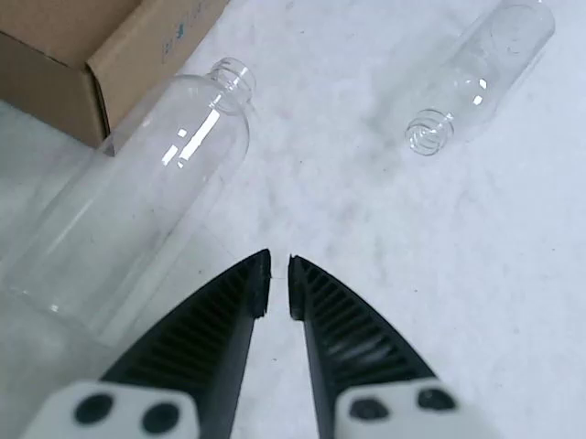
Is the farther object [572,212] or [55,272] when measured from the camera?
[572,212]

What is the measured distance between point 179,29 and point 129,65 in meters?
0.037

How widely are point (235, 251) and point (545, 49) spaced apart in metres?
0.269

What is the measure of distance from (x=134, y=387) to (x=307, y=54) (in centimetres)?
19.0

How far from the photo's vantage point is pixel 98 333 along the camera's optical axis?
14.7 cm

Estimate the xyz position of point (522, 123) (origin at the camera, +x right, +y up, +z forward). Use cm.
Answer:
(13.8, 6.0, 25.8)

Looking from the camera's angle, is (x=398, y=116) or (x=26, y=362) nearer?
(x=26, y=362)

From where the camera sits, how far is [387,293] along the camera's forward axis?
7.40 inches

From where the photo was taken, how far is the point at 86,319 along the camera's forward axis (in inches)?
5.80

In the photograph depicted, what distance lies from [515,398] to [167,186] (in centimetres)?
18.3

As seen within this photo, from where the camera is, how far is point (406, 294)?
0.626ft

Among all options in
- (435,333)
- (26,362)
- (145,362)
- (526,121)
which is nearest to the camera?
(145,362)

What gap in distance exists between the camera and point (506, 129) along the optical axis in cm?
25.1

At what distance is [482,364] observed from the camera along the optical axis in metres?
0.191

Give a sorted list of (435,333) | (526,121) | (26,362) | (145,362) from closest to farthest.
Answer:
(145,362) → (26,362) → (435,333) → (526,121)

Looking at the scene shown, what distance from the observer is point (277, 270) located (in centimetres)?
17.6

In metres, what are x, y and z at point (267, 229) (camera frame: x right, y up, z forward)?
(-0.014, -0.004, 0.180)

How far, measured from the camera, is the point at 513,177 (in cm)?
23.9

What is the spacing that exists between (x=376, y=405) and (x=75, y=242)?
0.128 meters

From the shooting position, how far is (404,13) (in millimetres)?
259

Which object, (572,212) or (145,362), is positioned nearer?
(145,362)

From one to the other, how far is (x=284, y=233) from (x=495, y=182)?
0.131 m

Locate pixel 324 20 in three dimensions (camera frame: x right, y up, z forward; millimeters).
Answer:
(14, 113, 235)
